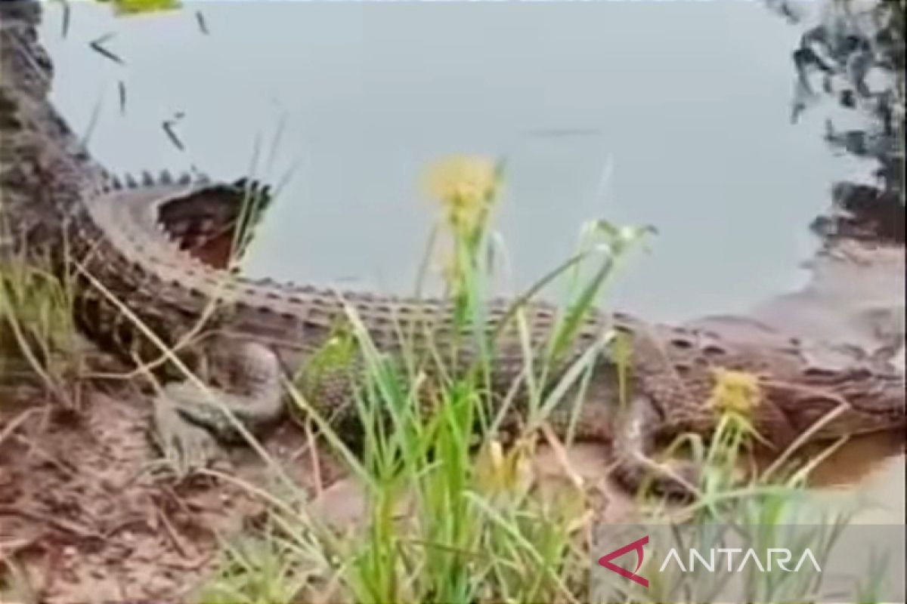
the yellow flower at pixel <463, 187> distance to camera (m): 3.43
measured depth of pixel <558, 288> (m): 3.36
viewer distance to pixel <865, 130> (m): 3.37
